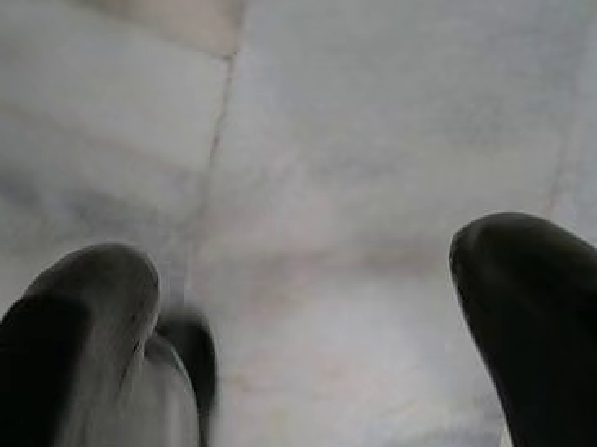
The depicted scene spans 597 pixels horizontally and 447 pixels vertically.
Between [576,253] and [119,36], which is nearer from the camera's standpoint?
[576,253]

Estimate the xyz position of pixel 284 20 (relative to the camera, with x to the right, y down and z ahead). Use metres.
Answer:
(-0.015, -0.194, 0.660)

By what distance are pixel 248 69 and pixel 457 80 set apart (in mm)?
200

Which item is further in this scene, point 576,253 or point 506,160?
point 506,160

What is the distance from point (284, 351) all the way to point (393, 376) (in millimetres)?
112

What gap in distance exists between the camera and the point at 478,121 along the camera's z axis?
2.213ft

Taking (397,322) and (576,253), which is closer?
(576,253)

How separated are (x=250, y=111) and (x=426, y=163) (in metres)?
0.177

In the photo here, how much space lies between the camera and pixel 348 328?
65.9 centimetres

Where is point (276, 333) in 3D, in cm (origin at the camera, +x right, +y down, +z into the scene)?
(-2.2, 10.9, 65.2)

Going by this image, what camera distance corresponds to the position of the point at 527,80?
0.681 meters

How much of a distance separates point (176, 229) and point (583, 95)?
411 mm

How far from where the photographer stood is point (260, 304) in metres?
0.650

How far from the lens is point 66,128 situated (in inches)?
25.24

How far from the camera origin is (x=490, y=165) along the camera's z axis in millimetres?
675

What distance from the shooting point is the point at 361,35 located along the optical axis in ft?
2.183

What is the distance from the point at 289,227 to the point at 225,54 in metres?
0.179

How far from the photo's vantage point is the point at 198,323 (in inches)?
25.39

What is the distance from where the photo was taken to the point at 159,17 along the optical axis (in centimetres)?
65.1

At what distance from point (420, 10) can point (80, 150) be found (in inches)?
13.95

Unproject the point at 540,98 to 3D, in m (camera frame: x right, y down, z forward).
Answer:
(0.229, -0.118, 0.682)
